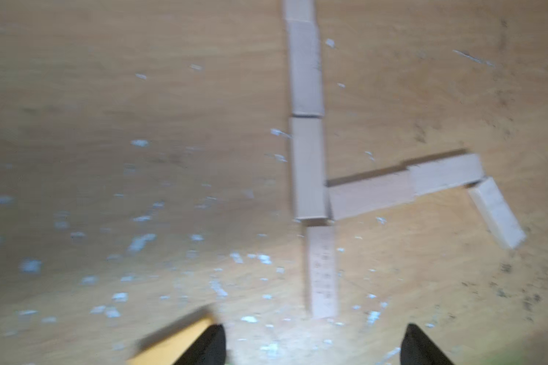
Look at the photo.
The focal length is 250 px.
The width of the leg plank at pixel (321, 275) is 27 millimeters.
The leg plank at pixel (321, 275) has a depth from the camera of 218 millimeters.
